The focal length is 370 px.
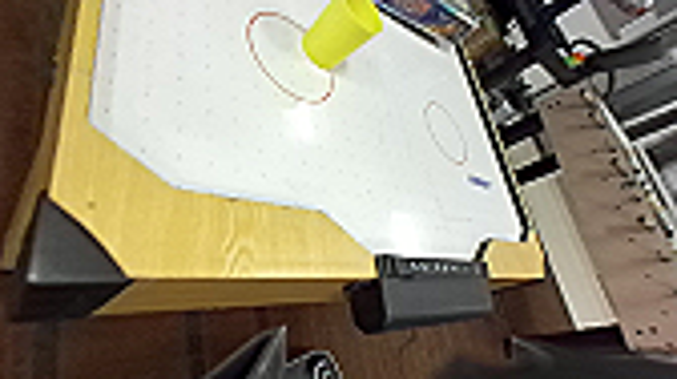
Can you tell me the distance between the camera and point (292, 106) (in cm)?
40.9

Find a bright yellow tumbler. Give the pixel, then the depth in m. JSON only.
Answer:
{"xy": [340, 30], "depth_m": 0.428}

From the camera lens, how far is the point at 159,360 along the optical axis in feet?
2.961

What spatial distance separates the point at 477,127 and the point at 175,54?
0.634 m

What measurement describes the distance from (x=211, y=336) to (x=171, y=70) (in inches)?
34.59

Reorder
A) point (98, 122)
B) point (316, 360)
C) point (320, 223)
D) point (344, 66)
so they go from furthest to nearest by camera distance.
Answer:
point (316, 360)
point (344, 66)
point (320, 223)
point (98, 122)

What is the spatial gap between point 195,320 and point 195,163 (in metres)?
0.839

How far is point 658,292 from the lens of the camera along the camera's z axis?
155.7 centimetres

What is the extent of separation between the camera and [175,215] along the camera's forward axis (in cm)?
25.3

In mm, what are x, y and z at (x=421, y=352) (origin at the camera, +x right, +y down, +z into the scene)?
(354, 696, 1560)

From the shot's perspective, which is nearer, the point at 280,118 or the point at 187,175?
the point at 187,175

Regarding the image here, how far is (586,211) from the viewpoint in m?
1.852

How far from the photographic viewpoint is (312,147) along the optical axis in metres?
0.405

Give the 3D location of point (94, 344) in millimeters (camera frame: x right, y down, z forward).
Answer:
(-552, 352, 829)

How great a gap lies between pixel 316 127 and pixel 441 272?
22.0 centimetres

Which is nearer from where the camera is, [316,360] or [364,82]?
[364,82]

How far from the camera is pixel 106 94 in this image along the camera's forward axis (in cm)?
27.4

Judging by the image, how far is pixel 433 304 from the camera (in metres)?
0.395
